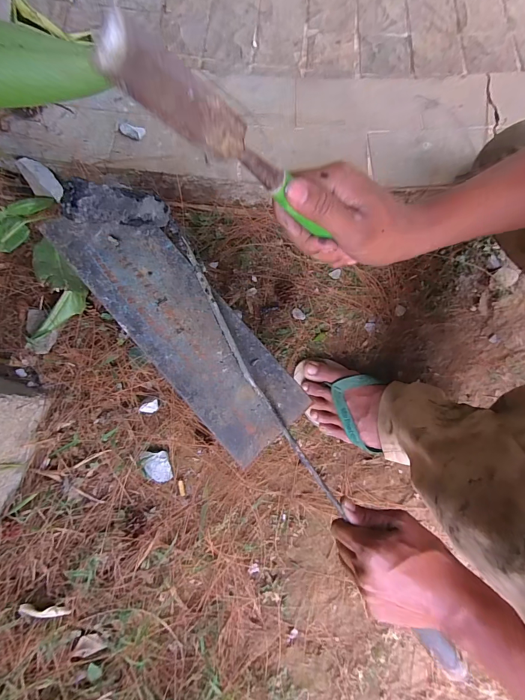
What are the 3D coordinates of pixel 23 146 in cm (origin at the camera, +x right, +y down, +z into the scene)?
(-37.2, -31.7, 49.8)

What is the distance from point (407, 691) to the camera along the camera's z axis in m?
0.51

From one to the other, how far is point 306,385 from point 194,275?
0.851 ft

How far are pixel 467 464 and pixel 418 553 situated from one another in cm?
13.6

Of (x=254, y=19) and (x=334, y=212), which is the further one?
(x=254, y=19)

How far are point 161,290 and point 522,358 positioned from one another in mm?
605

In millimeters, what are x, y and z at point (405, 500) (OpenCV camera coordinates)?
(217, 230, 544)

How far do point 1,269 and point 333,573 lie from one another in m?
0.69

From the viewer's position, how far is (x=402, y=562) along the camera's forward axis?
0.33 metres

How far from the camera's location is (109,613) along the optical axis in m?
0.47

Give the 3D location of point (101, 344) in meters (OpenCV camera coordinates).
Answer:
(-0.255, -0.009, 0.521)

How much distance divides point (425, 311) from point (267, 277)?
0.908 feet

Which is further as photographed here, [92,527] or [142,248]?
[92,527]

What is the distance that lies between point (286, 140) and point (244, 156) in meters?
0.37

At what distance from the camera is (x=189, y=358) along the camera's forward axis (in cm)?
35.2

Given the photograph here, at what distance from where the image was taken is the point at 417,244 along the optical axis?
288mm

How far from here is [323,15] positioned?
2.417ft

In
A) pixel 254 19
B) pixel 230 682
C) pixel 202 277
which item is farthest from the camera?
pixel 254 19

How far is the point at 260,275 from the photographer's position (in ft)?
1.89

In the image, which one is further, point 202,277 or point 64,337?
point 64,337

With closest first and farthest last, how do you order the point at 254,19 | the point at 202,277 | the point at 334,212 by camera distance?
the point at 334,212 < the point at 202,277 < the point at 254,19

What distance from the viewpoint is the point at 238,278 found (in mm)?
570

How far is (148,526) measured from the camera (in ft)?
1.61
